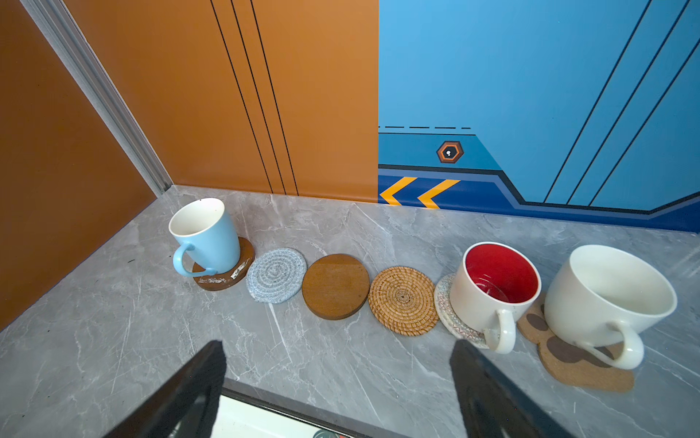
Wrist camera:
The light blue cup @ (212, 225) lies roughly 33.2 cm from the fingertips.
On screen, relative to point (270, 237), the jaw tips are lower.
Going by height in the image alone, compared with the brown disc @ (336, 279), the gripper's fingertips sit lower.
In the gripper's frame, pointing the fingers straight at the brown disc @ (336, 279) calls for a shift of 0.4 cm left and 18.5 cm down.
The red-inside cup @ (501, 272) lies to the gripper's right.
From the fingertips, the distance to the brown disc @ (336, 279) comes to 31.2 cm.
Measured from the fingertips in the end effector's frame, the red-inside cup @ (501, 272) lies 22.7 cm right, 13.7 cm down and 20.5 cm forward.
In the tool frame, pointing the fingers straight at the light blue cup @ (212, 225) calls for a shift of 18.7 cm left and 9.4 cm down.
